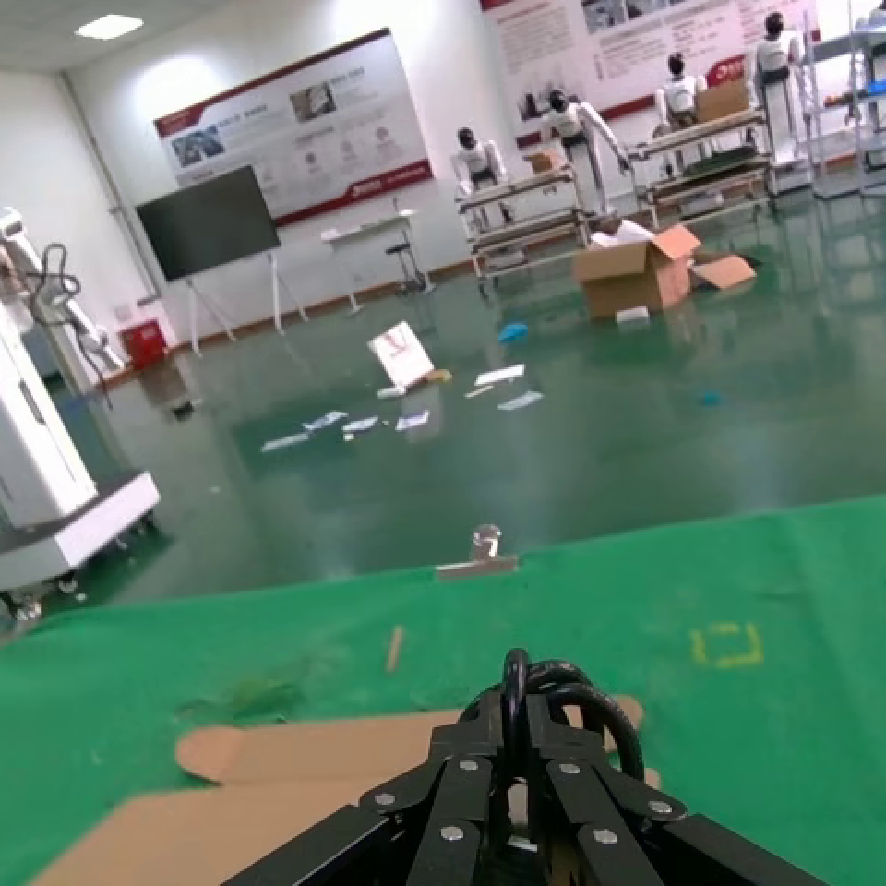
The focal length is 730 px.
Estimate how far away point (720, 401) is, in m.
2.934
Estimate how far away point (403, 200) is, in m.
7.242
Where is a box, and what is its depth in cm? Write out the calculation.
Position in the image: (639, 275)
Opposite edges: (585, 291), (689, 262)
Span in the image = √((689 − 585)² + (291 − 262)²) = 108 px
True span ≈ 60.9 cm
Depth = focal length × true span / span in the image = 730 × 60.9 / 108 = 411.6 cm
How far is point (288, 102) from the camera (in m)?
7.026
